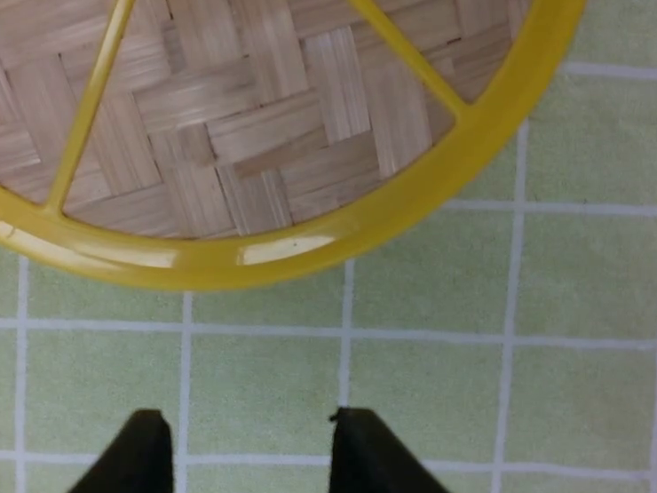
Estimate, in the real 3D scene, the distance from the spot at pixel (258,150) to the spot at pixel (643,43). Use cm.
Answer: 11.5 cm.
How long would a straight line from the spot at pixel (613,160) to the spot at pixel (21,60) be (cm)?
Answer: 16.5 cm.
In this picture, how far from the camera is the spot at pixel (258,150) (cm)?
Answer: 20.6 cm.
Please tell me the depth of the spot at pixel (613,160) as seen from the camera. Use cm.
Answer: 24.1 cm.
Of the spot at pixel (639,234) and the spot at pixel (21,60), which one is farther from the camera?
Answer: The spot at pixel (639,234).
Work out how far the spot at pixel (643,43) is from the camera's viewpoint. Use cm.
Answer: 23.9 cm.
